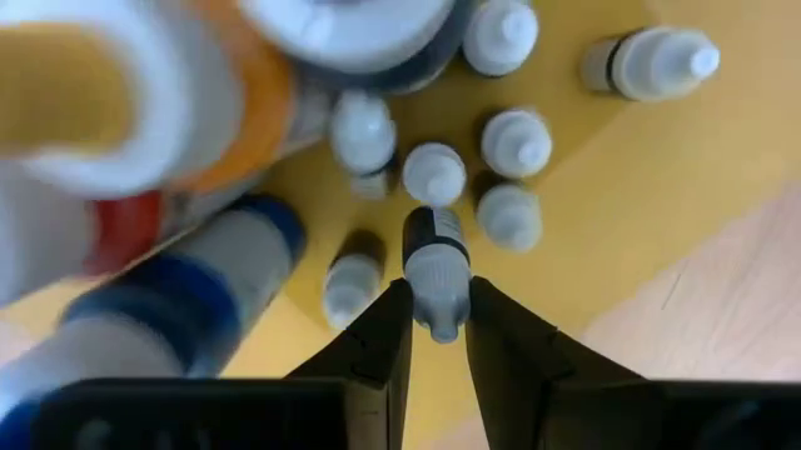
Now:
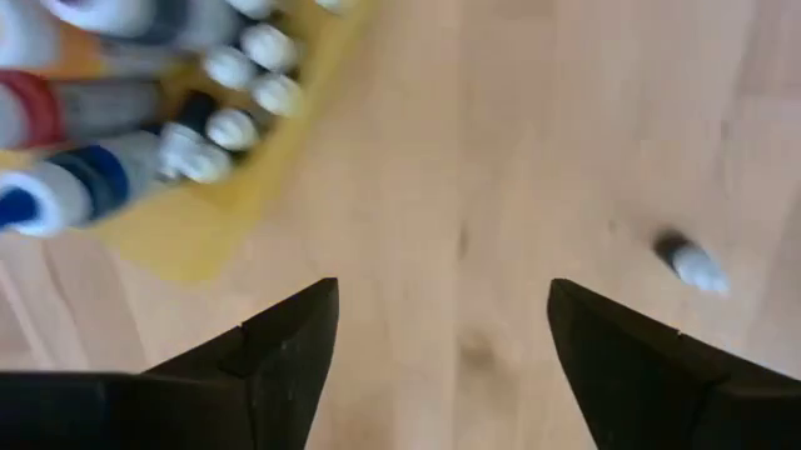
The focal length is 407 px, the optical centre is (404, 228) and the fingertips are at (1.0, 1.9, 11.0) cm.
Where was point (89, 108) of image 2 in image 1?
[193, 203]
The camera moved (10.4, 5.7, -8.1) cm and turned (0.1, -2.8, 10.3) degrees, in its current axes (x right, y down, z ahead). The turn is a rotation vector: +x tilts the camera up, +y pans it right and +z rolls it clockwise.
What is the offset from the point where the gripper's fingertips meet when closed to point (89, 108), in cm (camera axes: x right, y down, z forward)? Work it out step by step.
In image 1: (193, 203)
Lens distortion: small
Without the rotation = (193, 203) rotated by (-0.1, 2.8, -10.3) degrees = (217, 240)
Disparity in y = 240 - 108 = 132 px
Pixels from centre = 240 - 228 = 12 px
Depth = (focal length * move down - pixels from centre * move ahead) / disparity = (407 * 5.7 - 12 * (-8.1)) / 132 = (2319.9 - (-97.2)) / 132 = 2417.1 / 132 = 18.3 cm
Right of the camera: about -14.4 cm
Down from the camera: about -5.5 cm
Offset = (right, down, depth) - fingertips = (-14.4, -5.5, 18.3) - (1.0, 1.9, 11.0) = (-15.4, -7.4, 7.3) cm
Between the fingers? no
